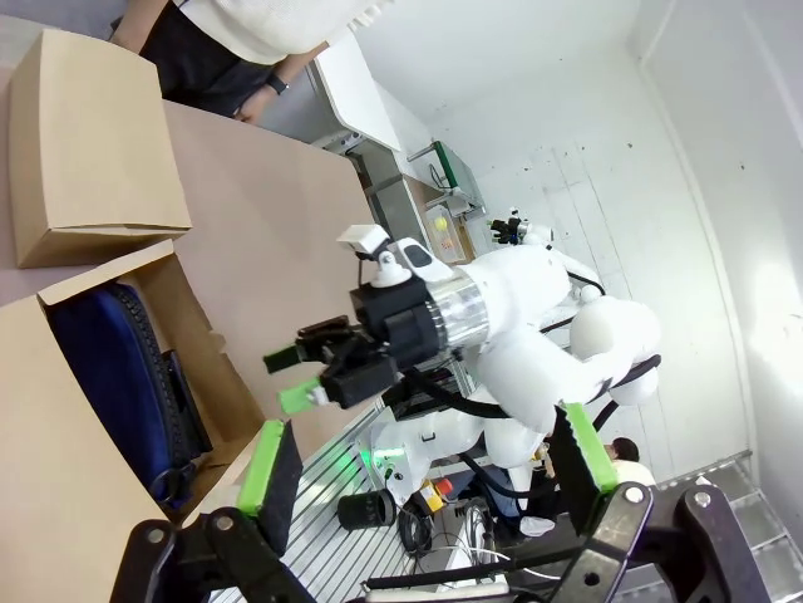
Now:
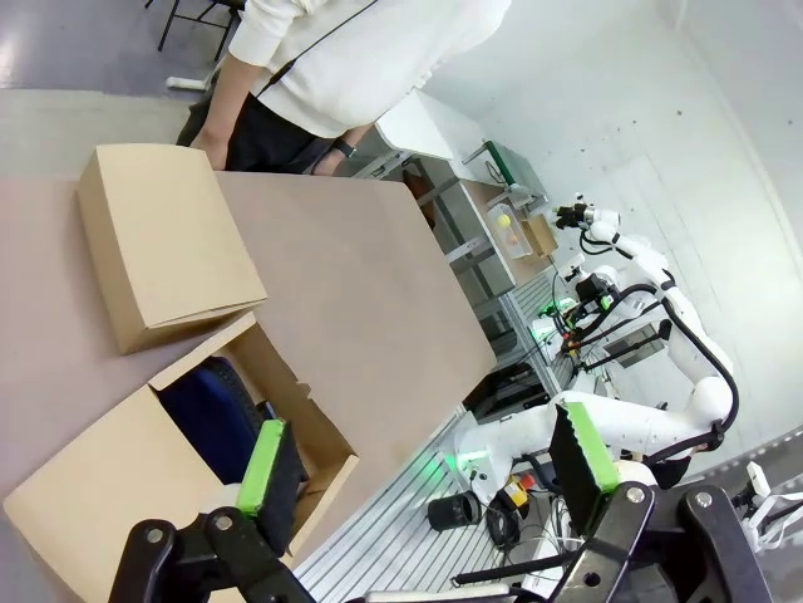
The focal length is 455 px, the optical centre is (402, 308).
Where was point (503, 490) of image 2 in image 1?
[419, 493]
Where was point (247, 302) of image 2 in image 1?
[168, 227]
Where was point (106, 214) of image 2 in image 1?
[34, 100]
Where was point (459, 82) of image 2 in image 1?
[415, 83]
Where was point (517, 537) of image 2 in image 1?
[429, 544]
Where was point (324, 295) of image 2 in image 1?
[252, 251]
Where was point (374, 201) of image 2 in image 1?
[317, 170]
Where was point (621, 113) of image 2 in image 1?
[571, 138]
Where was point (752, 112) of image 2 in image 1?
[703, 154]
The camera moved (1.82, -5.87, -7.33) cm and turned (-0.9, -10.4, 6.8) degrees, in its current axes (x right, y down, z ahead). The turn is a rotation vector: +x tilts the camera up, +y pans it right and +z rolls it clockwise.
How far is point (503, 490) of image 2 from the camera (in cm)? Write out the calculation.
Same point in image 1: (419, 493)
Lens distortion: too large to triangulate
Depth ≈ 119.7 cm
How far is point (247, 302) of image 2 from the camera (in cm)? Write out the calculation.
Same point in image 1: (168, 227)
Lens distortion: too large to triangulate
Depth ≈ 53.7 cm
